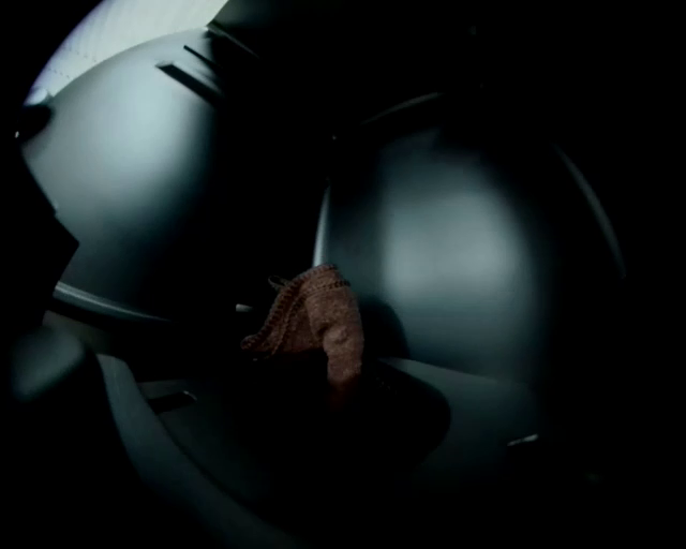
Operator: Out of the surface at (435, 248) and the reddish cloth at (317, 315), which one is the farther away?
Robot: the surface at (435, 248)
Operator: The dark fridge at (472, 257) — depth? Roughly is fine.
Robot: approximately 0.11 meters
Operator: What's the depth to the surface at (444, 148)? Roughly is fine.
Robot: approximately 0.14 meters
Operator: need distance the dark fridge at (472, 257) to the reddish cloth at (317, 315)
Roughly is fine.
Robot: approximately 0.12 meters
Operator: Need the closer of the surface at (292, 300) and the surface at (449, 204) to the camera.
Robot: the surface at (292, 300)
Operator: Camera-to-surface at (412, 331) range? Roughly is fine.
Robot: approximately 0.12 meters
